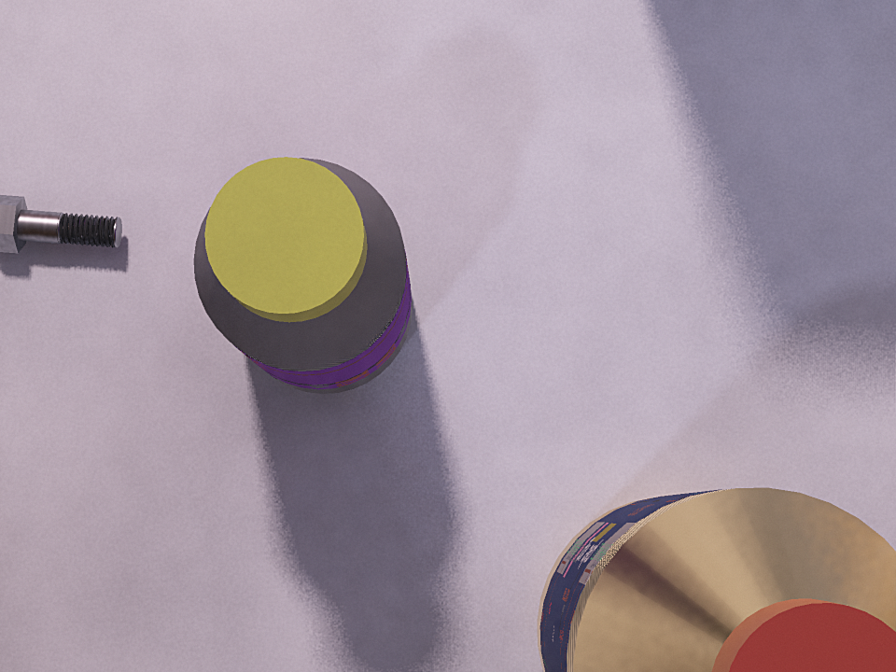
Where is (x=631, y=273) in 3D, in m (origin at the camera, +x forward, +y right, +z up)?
(0.407, 0.046, 0.016)

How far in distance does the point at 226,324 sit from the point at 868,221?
0.174 metres

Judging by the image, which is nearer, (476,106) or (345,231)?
(345,231)

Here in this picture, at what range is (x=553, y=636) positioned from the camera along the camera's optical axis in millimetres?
337

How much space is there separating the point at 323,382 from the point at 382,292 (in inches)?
1.93

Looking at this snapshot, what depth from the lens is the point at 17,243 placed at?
0.399 m

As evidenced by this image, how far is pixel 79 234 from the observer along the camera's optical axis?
15.67 inches

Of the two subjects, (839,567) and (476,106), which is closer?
(839,567)

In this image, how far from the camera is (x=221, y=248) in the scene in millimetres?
303

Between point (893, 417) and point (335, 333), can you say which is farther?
point (893, 417)

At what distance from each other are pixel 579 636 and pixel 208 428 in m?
0.148

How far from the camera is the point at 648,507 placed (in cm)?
32.4

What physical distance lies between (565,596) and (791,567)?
2.97 inches

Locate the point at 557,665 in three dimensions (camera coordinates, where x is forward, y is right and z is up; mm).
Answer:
(323, 22, -66)

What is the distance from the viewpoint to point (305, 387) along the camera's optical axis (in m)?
0.387

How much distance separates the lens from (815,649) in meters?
0.234

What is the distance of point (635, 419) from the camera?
0.402 m

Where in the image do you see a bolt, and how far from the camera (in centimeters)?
(52, 227), 39.7 centimeters
